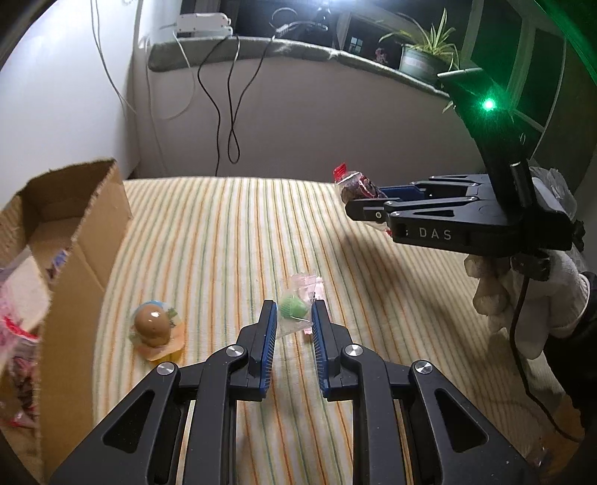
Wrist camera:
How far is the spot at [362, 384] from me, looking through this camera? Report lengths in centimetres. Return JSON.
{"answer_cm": 5.8}
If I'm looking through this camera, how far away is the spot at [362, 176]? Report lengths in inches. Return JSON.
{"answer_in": 7.7}
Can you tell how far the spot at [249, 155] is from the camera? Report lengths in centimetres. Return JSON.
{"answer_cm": 54.5}
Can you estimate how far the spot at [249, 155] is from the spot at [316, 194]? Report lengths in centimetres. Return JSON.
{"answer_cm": 36.1}
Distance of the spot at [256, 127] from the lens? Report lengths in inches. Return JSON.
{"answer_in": 19.4}
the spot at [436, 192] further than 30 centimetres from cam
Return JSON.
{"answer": false}
